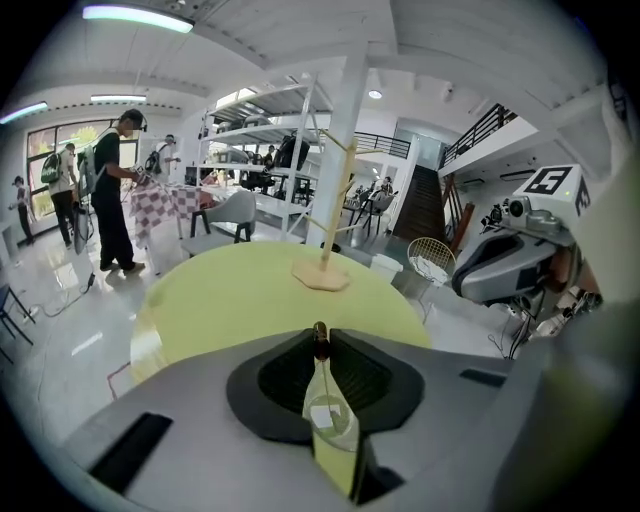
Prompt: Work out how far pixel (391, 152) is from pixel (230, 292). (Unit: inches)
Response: 320.3 inches

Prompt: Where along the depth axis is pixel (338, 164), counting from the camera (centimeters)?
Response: 147.3 centimeters

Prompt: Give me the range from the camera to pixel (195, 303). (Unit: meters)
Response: 0.225 meters

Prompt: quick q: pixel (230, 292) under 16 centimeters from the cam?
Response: Nope

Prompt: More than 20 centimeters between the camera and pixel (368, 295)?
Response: Yep

